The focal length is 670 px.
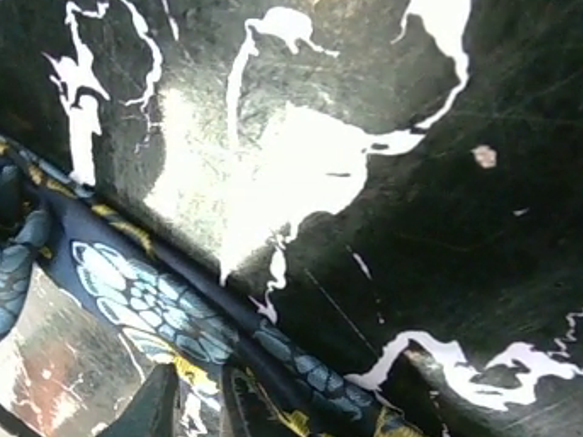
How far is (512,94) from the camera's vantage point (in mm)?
76

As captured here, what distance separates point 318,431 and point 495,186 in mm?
63

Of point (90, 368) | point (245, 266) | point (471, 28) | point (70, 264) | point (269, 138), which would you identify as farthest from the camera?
point (90, 368)

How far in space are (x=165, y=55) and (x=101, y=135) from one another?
1.10 inches

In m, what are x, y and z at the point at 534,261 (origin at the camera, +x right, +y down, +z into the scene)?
(0.030, 0.006, 0.088)

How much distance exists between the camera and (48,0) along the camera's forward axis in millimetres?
105

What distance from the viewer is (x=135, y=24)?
98 millimetres

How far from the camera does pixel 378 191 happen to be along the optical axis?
94 millimetres

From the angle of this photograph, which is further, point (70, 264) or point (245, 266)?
point (70, 264)

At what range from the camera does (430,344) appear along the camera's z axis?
0.108 m

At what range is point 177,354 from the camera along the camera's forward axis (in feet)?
0.473

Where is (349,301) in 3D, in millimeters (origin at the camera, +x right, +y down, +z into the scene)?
(9, 14, 112)

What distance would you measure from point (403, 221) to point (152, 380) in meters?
0.063

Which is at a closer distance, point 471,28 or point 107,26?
point 471,28

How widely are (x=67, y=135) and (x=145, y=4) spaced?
0.041 metres

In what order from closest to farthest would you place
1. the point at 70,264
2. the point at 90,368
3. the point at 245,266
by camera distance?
the point at 245,266 < the point at 70,264 < the point at 90,368

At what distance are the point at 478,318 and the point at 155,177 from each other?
0.060 metres

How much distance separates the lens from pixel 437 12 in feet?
0.245

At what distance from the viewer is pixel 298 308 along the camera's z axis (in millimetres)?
121

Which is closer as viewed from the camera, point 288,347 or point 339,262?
point 339,262

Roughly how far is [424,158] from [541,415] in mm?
47

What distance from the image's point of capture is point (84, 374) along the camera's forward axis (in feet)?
0.697

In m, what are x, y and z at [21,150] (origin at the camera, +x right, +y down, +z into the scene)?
(-0.057, -0.014, 0.136)
